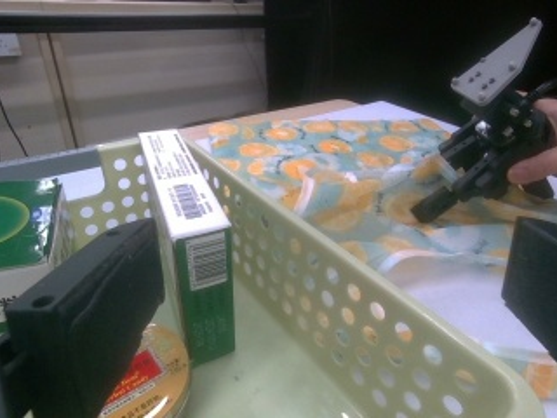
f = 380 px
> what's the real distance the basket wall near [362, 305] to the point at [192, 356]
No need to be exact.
approximately 10 cm
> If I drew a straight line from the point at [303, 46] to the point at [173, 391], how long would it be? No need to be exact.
approximately 157 cm
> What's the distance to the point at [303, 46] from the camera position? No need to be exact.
approximately 155 cm
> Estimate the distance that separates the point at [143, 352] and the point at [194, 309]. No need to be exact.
approximately 4 cm
